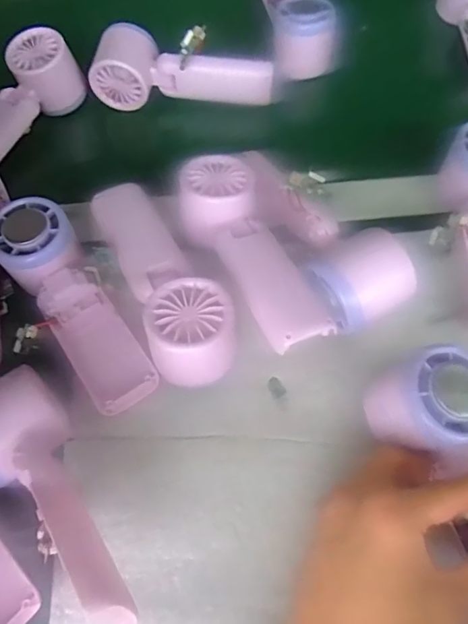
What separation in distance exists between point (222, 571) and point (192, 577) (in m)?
0.018

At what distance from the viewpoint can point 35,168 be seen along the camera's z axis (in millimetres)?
498

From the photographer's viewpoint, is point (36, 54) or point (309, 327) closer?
point (309, 327)

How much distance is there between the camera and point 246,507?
0.968ft

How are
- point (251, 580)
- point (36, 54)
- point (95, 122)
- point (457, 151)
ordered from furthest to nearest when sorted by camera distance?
1. point (95, 122)
2. point (36, 54)
3. point (457, 151)
4. point (251, 580)

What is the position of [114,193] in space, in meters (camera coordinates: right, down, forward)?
(-0.088, -0.088, 0.363)

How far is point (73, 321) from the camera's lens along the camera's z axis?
0.341m

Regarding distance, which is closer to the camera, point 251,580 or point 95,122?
point 251,580

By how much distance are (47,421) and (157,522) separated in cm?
9.1

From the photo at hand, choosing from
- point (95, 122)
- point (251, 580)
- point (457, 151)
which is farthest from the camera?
point (95, 122)

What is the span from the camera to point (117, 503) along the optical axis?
0.963 ft

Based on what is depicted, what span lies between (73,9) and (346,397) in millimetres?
557

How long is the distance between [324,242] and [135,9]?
0.455 metres

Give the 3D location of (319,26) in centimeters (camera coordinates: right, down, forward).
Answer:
(8.0, -26.6, 45.8)

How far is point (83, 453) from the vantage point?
1.005 ft

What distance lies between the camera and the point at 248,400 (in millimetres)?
327

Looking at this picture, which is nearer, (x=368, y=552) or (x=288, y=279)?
(x=368, y=552)

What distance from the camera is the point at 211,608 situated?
27.1 cm

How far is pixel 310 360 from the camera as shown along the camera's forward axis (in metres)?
0.343

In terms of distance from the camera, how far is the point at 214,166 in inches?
14.16

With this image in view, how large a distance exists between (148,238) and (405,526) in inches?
9.39

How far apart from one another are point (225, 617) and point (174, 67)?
1.400 ft

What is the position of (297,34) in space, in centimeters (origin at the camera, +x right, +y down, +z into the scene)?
(5.9, -25.9, 45.8)
